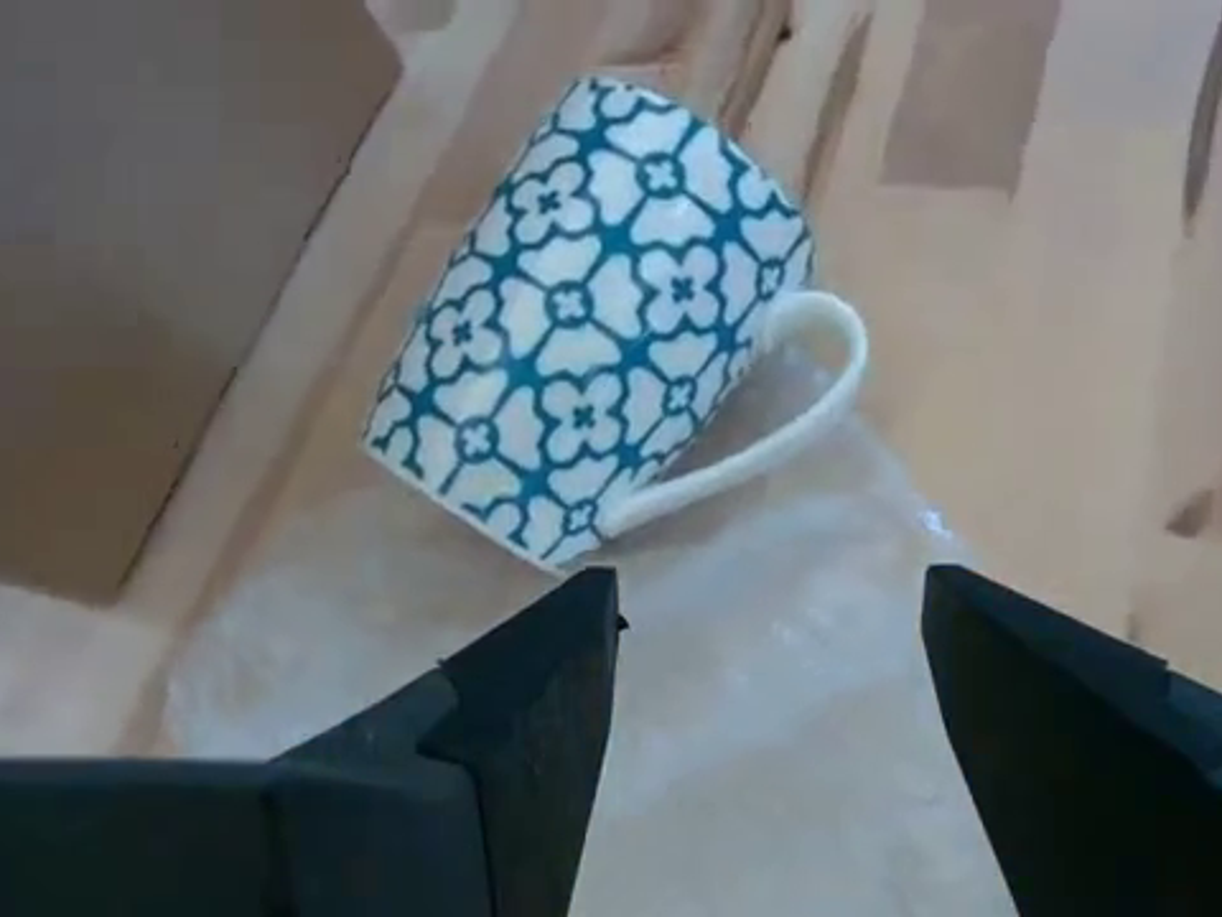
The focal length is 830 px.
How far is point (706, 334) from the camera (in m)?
0.192
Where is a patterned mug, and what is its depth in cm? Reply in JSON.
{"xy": [619, 291], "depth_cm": 18.3}
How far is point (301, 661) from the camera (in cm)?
25.1
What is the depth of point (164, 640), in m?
0.268
